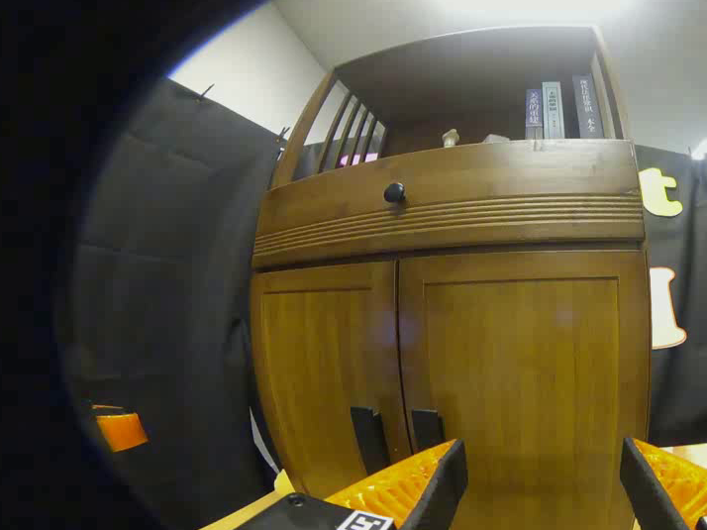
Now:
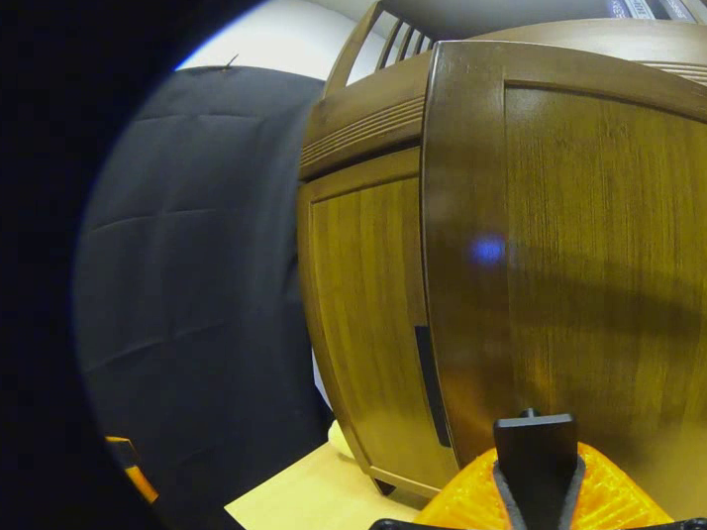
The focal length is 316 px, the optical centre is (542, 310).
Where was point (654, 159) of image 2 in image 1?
[458, 306]
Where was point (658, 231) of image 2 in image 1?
[459, 333]
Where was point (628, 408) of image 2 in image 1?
[455, 401]
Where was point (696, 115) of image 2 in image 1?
[476, 285]
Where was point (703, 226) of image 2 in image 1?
[476, 330]
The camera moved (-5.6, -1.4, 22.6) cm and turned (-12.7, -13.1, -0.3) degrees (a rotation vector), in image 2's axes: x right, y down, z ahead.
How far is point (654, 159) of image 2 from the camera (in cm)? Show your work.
Match in image 1: (458, 306)
Lens distortion: too large to triangulate
Depth ≈ 10.4 cm
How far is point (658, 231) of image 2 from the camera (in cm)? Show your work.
Match in image 1: (459, 333)
Lens distortion: too large to triangulate
Depth ≈ 11.2 cm
